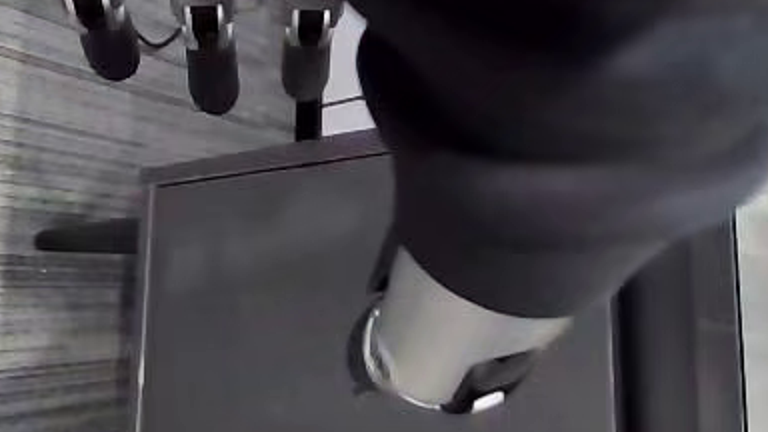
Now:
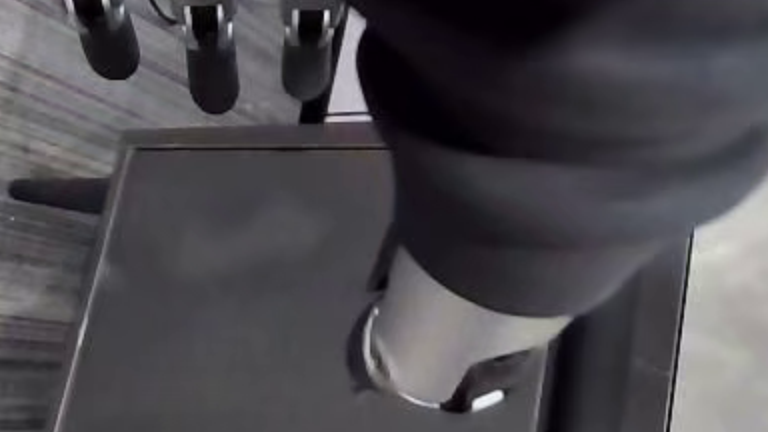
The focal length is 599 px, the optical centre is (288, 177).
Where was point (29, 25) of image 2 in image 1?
[23, 79]
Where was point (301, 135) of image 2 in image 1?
[312, 149]
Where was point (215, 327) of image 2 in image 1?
[268, 346]
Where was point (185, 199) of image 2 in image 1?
[214, 227]
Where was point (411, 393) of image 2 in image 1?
on the gripper
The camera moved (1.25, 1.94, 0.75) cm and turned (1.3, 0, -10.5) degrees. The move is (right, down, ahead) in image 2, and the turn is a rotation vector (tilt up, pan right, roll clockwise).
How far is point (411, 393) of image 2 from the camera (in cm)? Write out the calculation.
Match in image 1: it moves with the camera, so can't triangulate
Depth ≈ 12.2 cm
